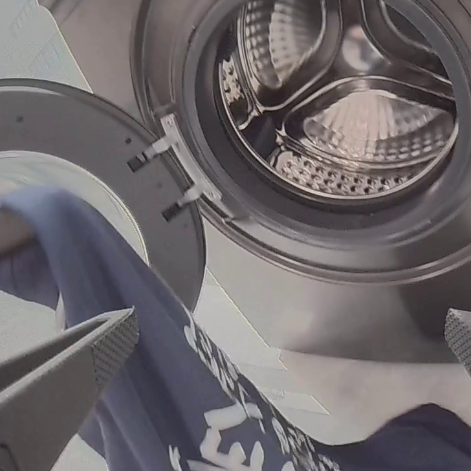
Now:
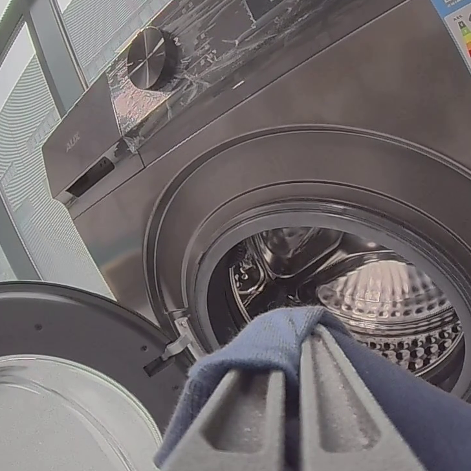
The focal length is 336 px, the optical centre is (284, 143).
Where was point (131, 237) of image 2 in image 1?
[119, 27]
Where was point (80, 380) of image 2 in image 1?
[63, 175]
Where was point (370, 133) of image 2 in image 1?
out of view
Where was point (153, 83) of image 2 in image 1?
out of view
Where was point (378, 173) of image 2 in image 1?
out of view
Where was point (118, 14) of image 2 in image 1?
out of view
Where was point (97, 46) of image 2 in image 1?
out of view
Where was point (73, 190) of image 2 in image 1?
out of view
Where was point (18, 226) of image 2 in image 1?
hidden
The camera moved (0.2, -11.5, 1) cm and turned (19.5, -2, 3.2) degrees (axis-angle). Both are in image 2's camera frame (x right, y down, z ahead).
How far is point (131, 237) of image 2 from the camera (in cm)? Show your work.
In image 1: (119, 27)
Lens distortion: too large to triangulate
Depth ≈ 39.0 cm
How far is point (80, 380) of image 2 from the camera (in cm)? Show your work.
In image 1: (63, 175)
Lens distortion: too large to triangulate
Depth ≈ 30.5 cm
